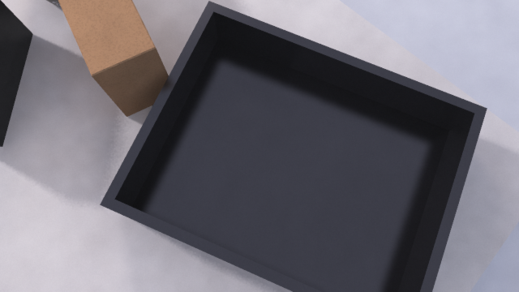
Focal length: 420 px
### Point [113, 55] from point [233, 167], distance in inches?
About 4.8 inches.

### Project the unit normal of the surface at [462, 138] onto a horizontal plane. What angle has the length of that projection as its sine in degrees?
About 90 deg.

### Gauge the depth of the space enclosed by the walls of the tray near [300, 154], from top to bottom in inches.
About 1.6 inches.

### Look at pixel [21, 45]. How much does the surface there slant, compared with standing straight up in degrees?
About 0 deg.

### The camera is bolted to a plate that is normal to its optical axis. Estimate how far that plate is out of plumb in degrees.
About 74 deg.

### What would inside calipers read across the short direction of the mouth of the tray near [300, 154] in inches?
About 6.3 inches.

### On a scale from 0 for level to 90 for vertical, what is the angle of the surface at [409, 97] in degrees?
About 90 deg.

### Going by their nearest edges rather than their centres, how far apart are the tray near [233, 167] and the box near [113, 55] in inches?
About 0.2 inches.

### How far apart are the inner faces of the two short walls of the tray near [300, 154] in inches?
About 8.2 inches.

